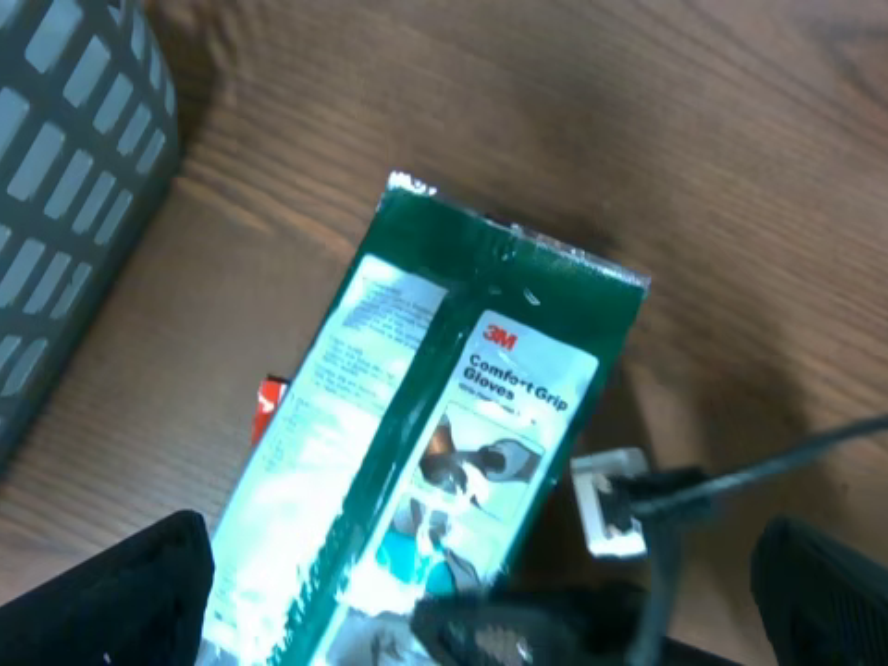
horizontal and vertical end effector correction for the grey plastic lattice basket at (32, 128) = 15 centimeters left / 5 centimeters up
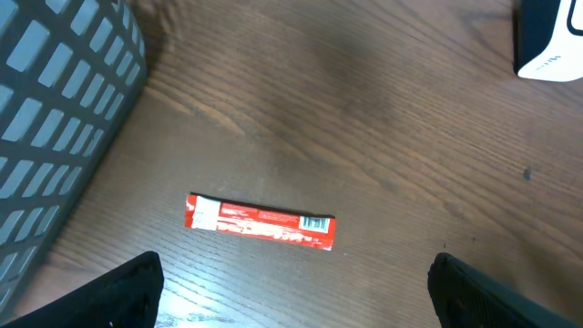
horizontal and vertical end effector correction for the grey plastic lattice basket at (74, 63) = 15 centimeters left / 5 centimeters up
